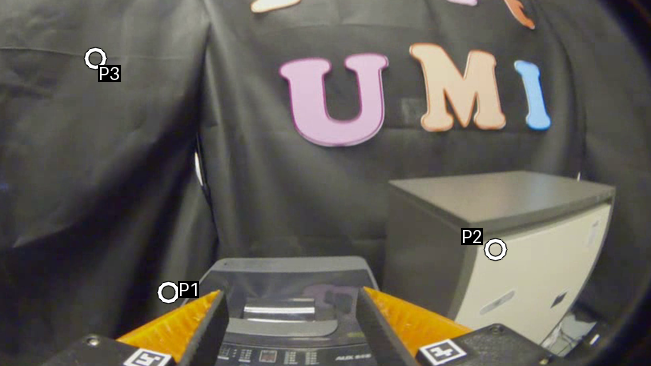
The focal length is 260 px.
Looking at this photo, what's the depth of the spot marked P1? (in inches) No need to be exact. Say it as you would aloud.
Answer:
Twenty-one inches
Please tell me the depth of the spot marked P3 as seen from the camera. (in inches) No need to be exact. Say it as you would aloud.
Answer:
Thirteen inches
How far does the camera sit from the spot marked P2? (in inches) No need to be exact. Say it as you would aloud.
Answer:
Eleven inches
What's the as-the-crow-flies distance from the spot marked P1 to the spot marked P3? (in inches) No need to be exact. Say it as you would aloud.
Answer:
Twenty-seven inches
